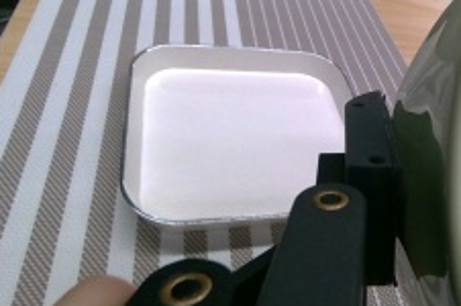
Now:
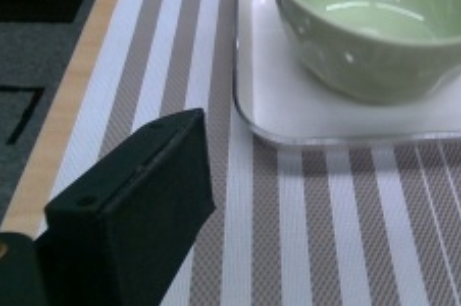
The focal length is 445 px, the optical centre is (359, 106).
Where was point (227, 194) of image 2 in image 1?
[107, 273]
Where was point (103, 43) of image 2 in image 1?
out of view
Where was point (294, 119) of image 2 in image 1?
[179, 200]
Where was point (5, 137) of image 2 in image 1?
out of view
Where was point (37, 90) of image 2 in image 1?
out of view
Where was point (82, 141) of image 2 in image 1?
out of view
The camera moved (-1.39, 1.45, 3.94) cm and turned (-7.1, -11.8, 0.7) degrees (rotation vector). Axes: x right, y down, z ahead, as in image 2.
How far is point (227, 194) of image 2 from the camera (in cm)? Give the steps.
Match in image 1: (107, 273)
Lens distortion: small
Corrected for the turn = (107, 273) rotated by (7.1, 11.8, -0.7) degrees = (225, 203)
Shift in y = 203 - 194 = 9 px, too small to triangulate
Depth by eye ≈ 19.2 cm
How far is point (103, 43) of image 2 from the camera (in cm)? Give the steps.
Match in image 1: out of view, so can't triangulate
Depth by eye ≈ 24.0 cm
